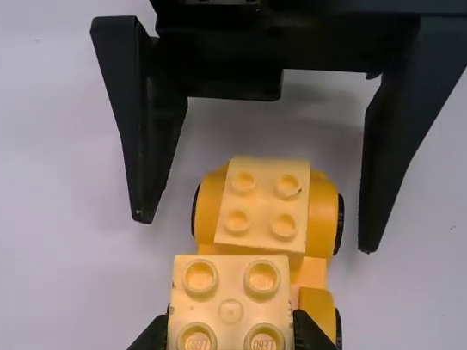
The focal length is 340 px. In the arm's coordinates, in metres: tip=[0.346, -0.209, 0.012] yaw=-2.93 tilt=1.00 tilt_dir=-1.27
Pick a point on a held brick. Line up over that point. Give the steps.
Held brick: pixel (231, 343)
Where the gripper would land: (230, 331)
Offset right in the picture ≈ 0.002 m
Offset up in the picture ≈ -0.006 m
Picture right, in the arm's axes = (cos(yaw), sin(yaw)) = (cos(-2.93), sin(-2.93)) = (-0.978, -0.210)
Picture up, in the arm's axes = (-sin(yaw), cos(yaw)) = (0.210, -0.978)
Move = offset right · picture right + offset up · picture up = 0.002 · (-0.978, -0.210) + (-0.006) · (0.210, -0.978) = (-0.003, 0.005) m
Target = tip + move = (0.346, -0.209) + (-0.003, 0.005) = (0.343, -0.204) m
Length of the move = √((-0.003)² + 0.005²) = 0.006 m
Lined up before moving (within 0.02 m)? 0.006 < 0.02, so yes
